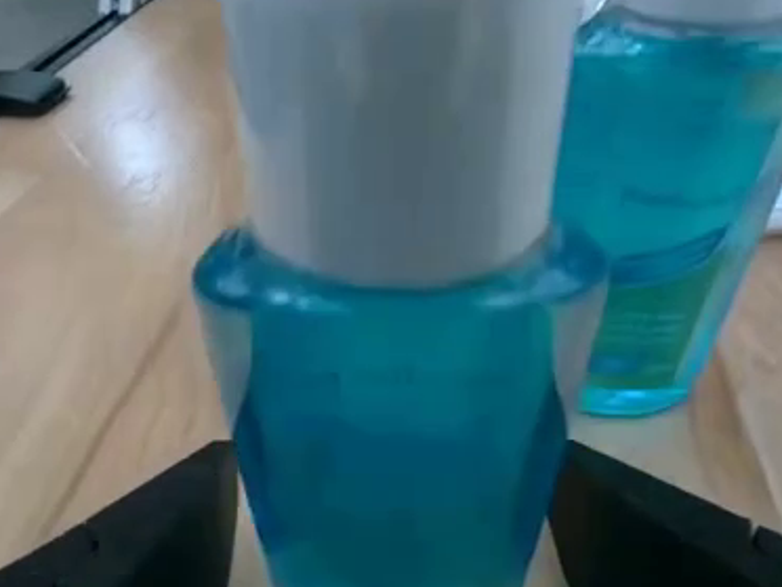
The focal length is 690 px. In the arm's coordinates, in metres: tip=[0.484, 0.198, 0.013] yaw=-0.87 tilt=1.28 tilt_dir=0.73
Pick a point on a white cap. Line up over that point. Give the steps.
White cap: pixel (398, 137)
Spot straight below the gripper: (391, 505)
Offset right in the picture ≈ 0.001 m
Offset up in the picture ≈ -0.025 m (measured parallel to the ground, though from here the point appears above the landing spot)
Picture right, in the arm's axes = (cos(yaw), sin(yaw)) = (cos(-0.87), sin(-0.87)) = (0.645, -0.764)
Picture up, in the arm's axes = (-sin(yaw), cos(yaw)) = (0.764, 0.645)
Move = offset right × picture right + offset up × picture up = 0.001 × (0.645, -0.764) + (-0.025) × (0.764, 0.645) = (-0.018, -0.017) m
New position = tip + move = (0.484, 0.198) + (-0.018, -0.017) = (0.466, 0.181) m
Distance to move = √((-0.018)² + (-0.017)²) = 0.025 m
Lined up to begin with (within 0.02 m)? 0.025 ≥ 0.02, so no
